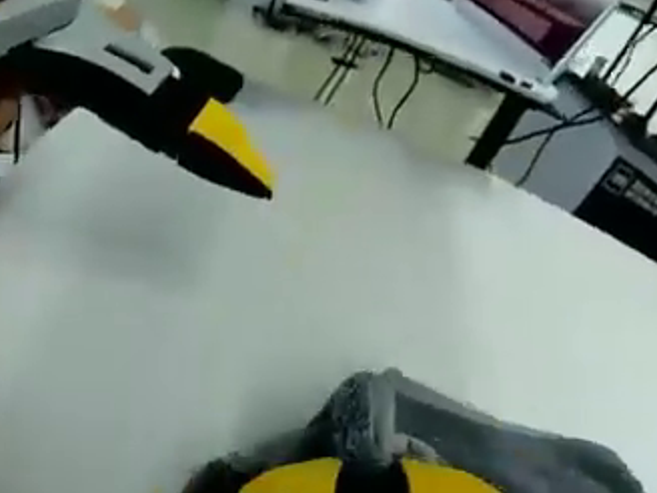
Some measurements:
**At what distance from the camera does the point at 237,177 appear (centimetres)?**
16.9 cm

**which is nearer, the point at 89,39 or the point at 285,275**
the point at 89,39

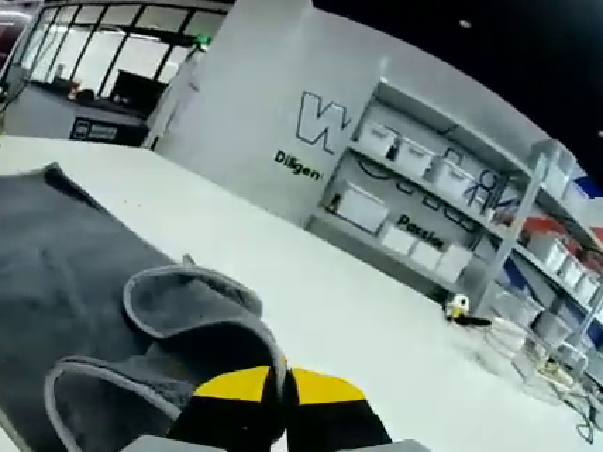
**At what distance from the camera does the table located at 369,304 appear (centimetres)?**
67.7 cm

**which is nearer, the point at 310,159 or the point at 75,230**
the point at 75,230

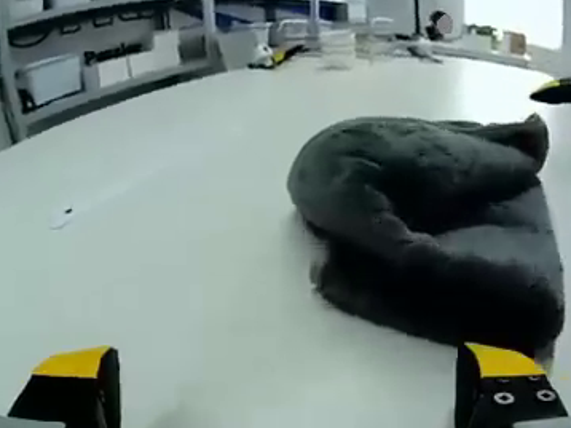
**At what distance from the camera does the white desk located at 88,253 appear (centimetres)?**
24.7 cm

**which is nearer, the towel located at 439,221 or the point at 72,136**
the towel located at 439,221

